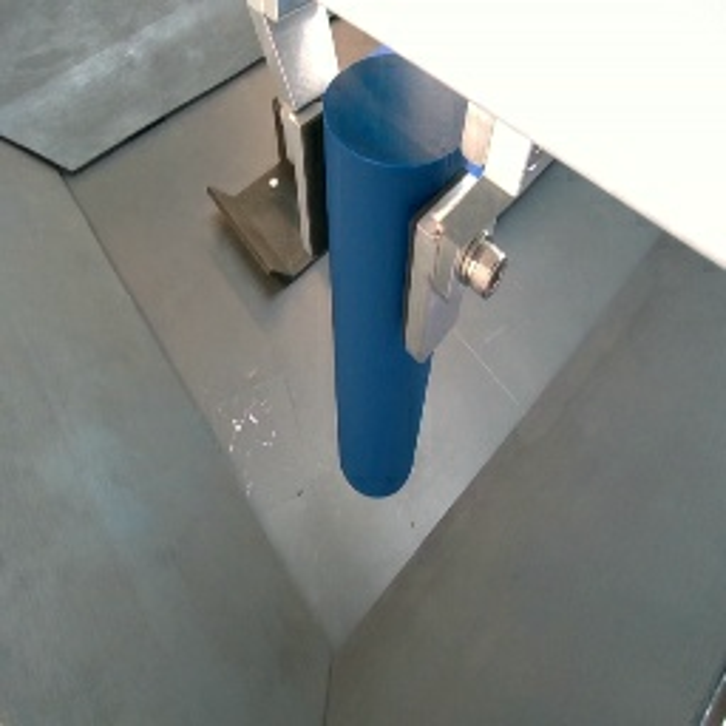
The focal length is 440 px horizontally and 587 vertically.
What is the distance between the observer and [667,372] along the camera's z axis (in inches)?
14.43

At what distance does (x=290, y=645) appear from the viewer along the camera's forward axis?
1.090ft

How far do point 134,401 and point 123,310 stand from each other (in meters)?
0.103

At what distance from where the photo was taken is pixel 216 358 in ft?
1.502

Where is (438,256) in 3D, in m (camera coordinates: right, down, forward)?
(0.021, -0.020, 0.111)

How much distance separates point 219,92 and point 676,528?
631 mm

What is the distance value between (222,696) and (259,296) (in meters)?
0.300

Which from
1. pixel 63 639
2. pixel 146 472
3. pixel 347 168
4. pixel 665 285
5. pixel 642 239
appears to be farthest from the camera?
pixel 642 239

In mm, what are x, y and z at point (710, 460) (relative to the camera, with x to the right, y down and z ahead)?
(236, 49, 291)

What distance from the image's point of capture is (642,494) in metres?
0.300

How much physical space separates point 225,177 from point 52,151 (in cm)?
21.0

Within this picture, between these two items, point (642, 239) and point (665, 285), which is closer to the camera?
point (665, 285)

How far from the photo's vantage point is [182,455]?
379 mm

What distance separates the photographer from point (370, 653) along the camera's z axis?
33.1 centimetres

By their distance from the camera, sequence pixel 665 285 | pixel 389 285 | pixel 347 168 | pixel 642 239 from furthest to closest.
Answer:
pixel 642 239 > pixel 665 285 > pixel 389 285 > pixel 347 168

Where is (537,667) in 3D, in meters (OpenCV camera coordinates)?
(0.107, 0.134, 0.257)

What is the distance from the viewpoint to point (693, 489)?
0.930ft

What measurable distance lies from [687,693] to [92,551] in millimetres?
340

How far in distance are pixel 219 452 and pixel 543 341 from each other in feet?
1.123

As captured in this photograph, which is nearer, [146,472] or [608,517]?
[608,517]

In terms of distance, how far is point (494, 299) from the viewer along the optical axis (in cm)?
49.2

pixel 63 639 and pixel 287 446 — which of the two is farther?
pixel 287 446

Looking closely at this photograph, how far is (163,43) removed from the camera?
22.72 inches
